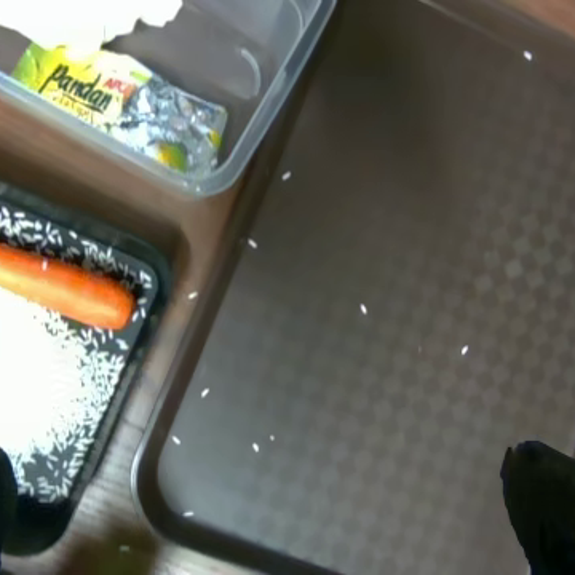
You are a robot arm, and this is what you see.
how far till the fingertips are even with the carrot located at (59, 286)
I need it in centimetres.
Looks like 19.7 cm.
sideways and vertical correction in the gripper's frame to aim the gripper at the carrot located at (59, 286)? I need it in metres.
It's 0.115 m to the left and 0.058 m down in the gripper's frame.
